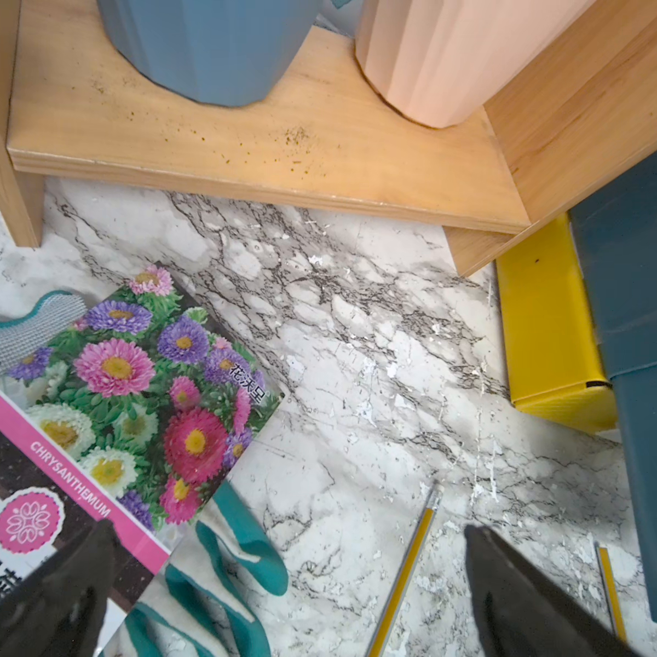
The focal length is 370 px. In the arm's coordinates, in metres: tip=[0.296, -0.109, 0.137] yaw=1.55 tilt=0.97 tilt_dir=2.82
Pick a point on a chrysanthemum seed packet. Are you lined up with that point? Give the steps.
Chrysanthemum seed packet: at (111, 430)
Where the gripper would land if lowered vertically: (200, 533)
Error right in the image ≈ -0.049 m
Error up in the image ≈ 0.043 m
Image right, in the arm's axes = (cos(yaw), sin(yaw)) = (cos(1.55), sin(1.55)) = (0.021, 1.000)
Image up, in the arm's axes = (-sin(yaw), cos(yaw)) = (-1.000, 0.021)
Move = error right × image right + error up × image up = -0.049 × (0.021, 1.000) + 0.043 × (-1.000, 0.021) = (-0.044, -0.048) m
New position = tip + move = (0.296, -0.109) + (-0.044, -0.048) = (0.252, -0.157) m
Distance to move = √((-0.044)² + (-0.048)²) = 0.065 m
Lined up (within 0.02 m)? 0.065 ≥ 0.02, so no
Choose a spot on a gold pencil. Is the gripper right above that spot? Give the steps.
Gold pencil: at (407, 569)
Where the gripper would land if lowered vertically: (200, 533)
Error right in the image ≈ 0.134 m
Error up in the image ≈ -0.020 m
Image right, in the arm's axes = (cos(yaw), sin(yaw)) = (cos(1.55), sin(1.55)) = (0.021, 1.000)
Image up, in the arm's axes = (-sin(yaw), cos(yaw)) = (-1.000, 0.021)
Move = error right × image right + error up × image up = 0.134 × (0.021, 1.000) + (-0.020) × (-1.000, 0.021) = (0.023, 0.134) m
New position = tip + move = (0.296, -0.109) + (0.023, 0.134) = (0.319, 0.025) m
Distance to move = √(0.023² + 0.134²) = 0.136 m
Lined up (within 0.02 m)? 0.136 ≥ 0.02, so no
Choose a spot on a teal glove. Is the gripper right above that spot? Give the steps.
Teal glove: at (169, 603)
Where the gripper would land if lowered vertically: (200, 533)
Error right in the image ≈ -0.012 m
Error up in the image ≈ -0.025 m
Image right, in the arm's axes = (cos(yaw), sin(yaw)) = (cos(1.55), sin(1.55)) = (0.021, 1.000)
Image up, in the arm's axes = (-sin(yaw), cos(yaw)) = (-1.000, 0.021)
Move = error right × image right + error up × image up = -0.012 × (0.021, 1.000) + (-0.025) × (-1.000, 0.021) = (0.025, -0.013) m
New position = tip + move = (0.296, -0.109) + (0.025, -0.013) = (0.321, -0.122) m
Distance to move = √(0.025² + (-0.013)²) = 0.028 m
Lined up (within 0.02 m)? 0.028 ≥ 0.02, so no
